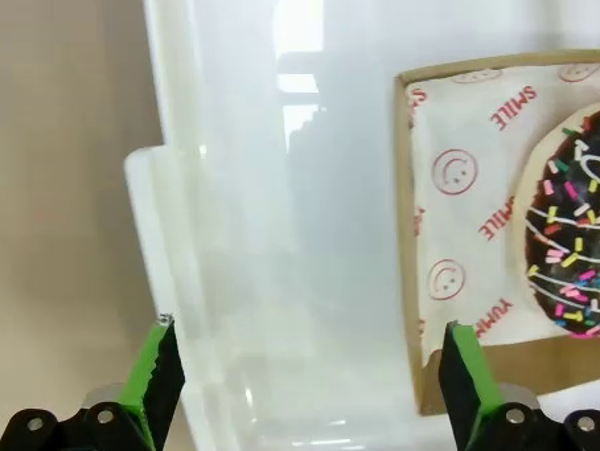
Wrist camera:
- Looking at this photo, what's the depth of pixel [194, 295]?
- 181mm
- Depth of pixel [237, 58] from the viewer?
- 166mm
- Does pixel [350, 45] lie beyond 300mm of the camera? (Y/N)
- N
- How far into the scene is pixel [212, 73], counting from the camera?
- 167mm
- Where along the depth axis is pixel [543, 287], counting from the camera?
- 157mm
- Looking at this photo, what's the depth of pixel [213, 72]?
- 167mm
